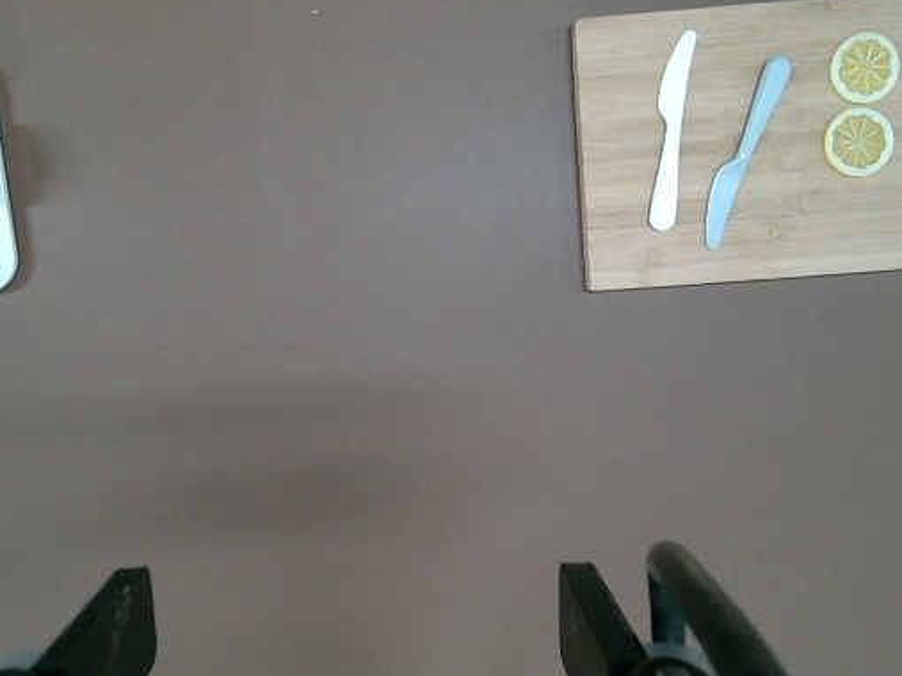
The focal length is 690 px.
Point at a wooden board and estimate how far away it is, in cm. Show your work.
Pixel: (806, 219)
Edge pixels: (763, 4), (783, 276)
Apparent span = √((783 − 763)² + (276 − 4)²) = 273 px
Actual span ≈ 23.6 cm
Distance = focal length × actual span / apparent span = 690 × 23.6 / 273 = 59.6 cm
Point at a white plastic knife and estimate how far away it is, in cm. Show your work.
Pixel: (675, 80)
Edge pixels: (659, 230), (681, 34)
Apparent span = √((681 − 659)² + (230 − 34)²) = 197 px
Actual span ≈ 17.0 cm
Distance = focal length × actual span / apparent span = 690 × 17.0 / 197 = 59.5 cm
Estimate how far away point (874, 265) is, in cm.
60.8
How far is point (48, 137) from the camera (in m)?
0.633
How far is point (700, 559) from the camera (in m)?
0.638
